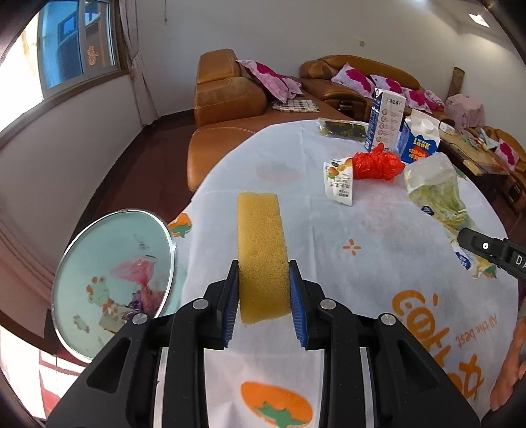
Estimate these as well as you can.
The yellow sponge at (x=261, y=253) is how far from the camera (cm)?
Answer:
About 11.7 centimetres.
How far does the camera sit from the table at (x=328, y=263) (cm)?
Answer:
About 18.7 centimetres.
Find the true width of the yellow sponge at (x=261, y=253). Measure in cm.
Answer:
About 2.9 centimetres.
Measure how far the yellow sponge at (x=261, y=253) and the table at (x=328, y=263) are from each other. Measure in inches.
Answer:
About 3.9 inches.
